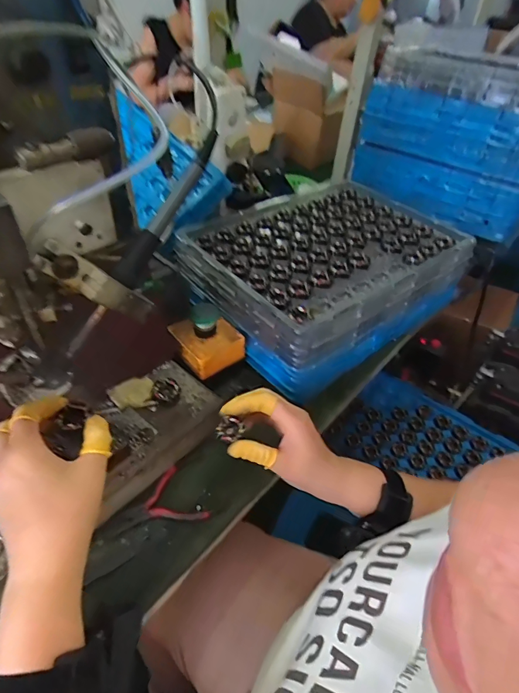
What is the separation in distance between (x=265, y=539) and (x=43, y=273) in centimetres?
46.9

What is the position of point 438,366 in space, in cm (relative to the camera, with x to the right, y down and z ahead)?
(45.2, 5.1, 102.3)

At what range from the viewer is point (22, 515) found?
271 millimetres

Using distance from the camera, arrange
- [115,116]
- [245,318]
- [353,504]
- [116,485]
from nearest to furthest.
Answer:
1. [115,116]
2. [116,485]
3. [353,504]
4. [245,318]

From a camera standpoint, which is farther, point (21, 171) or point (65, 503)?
point (65, 503)

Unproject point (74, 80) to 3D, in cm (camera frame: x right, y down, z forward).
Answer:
(-13.2, -18.9, 28.8)

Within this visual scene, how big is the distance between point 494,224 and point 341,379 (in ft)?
1.755

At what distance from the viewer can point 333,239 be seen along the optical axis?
60.1 cm

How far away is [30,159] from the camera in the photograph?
0.786 ft

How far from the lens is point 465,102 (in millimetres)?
730

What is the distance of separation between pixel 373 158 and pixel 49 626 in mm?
963

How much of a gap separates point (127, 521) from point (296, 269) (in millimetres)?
358

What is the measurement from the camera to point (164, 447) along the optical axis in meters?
0.417

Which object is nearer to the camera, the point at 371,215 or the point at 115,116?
the point at 115,116

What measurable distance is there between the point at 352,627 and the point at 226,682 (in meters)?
0.287

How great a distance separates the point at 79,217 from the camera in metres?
0.276

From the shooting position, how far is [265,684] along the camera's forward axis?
29.6 centimetres

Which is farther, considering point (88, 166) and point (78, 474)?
point (78, 474)

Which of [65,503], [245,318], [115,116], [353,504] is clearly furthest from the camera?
[245,318]

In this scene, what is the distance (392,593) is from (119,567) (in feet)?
0.814

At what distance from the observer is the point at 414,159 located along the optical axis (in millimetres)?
843

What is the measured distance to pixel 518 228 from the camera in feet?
2.591

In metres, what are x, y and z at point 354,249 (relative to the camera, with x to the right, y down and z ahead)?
(0.137, -0.140, 0.585)
